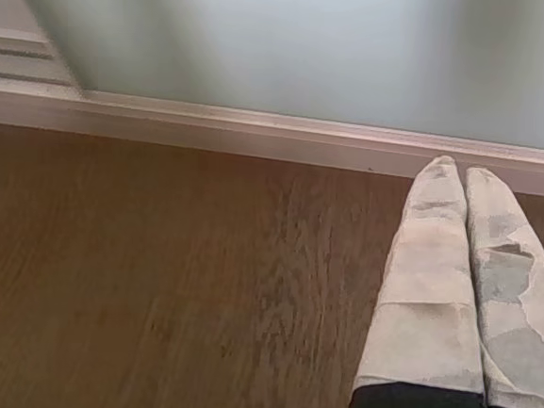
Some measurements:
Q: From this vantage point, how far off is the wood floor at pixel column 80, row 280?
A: 85.0 centimetres
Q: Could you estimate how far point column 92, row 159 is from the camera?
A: 94.3 centimetres
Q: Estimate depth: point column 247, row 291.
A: 81.4 centimetres
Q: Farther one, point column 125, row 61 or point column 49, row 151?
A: Point column 49, row 151
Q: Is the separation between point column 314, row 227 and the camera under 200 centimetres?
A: Yes
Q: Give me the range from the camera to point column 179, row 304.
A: 81.7 centimetres
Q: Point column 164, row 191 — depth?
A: 90.3 centimetres
